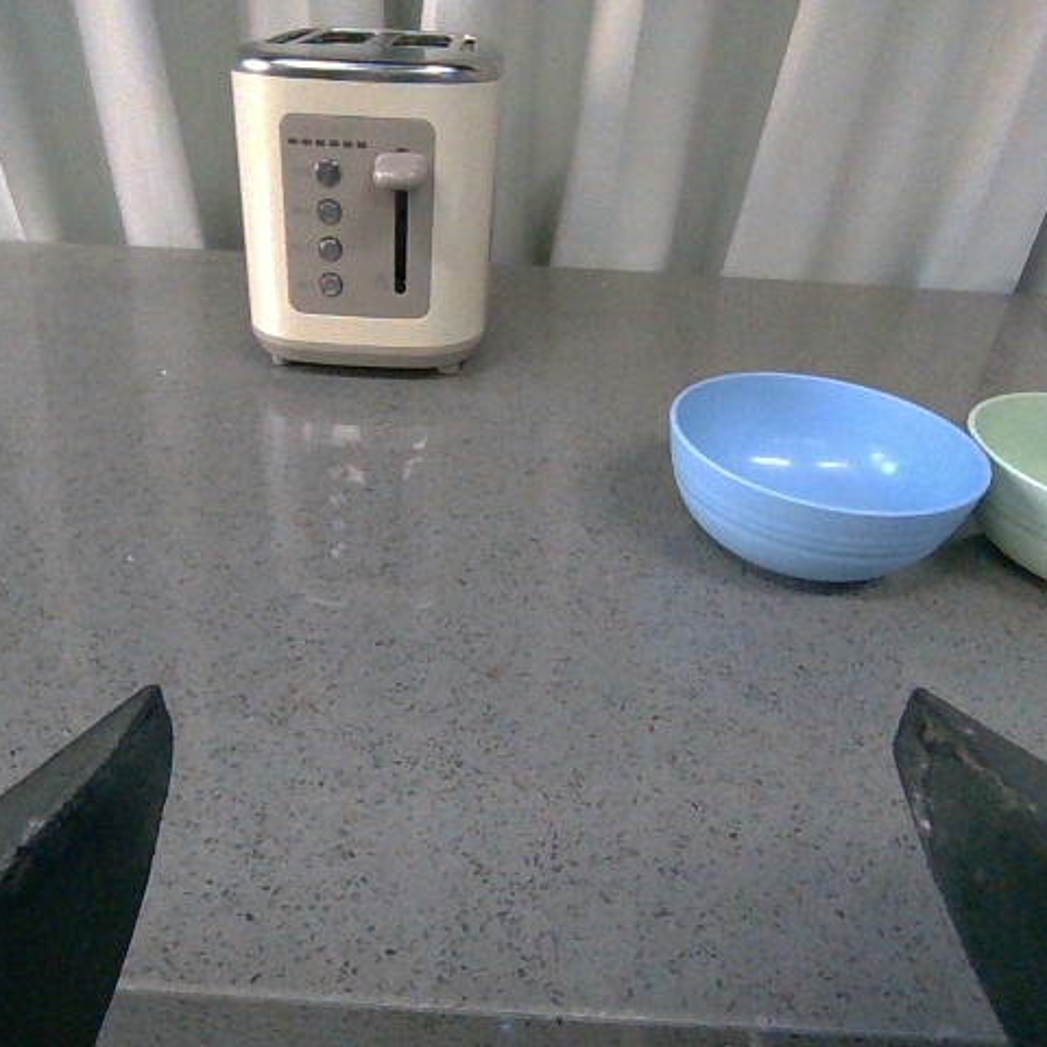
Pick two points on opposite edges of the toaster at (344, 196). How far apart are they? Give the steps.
Physical size ≈ 14.2 cm
Edge pixels: (240, 190), (488, 205)
Size in pixels = √((488 - 240)² + (205 - 190)²) = 248 px
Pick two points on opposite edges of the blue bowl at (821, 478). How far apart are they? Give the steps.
Physical size ≈ 11.5 cm
Edge pixels: (673, 442), (965, 515)
Size in pixels = √((965 - 673)² + (515 - 442)²) = 301 px
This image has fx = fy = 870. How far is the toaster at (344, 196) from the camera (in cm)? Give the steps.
Distance = focal length × physical size / size in pixels = 870 × 14.2 / 248 = 49.8 cm
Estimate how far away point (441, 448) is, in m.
0.479
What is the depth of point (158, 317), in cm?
64.5
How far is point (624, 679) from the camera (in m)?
0.327
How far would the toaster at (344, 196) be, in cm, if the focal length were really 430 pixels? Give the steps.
Distance = focal length × physical size / size in pixels = 430 × 14.2 / 248 = 24.6 cm
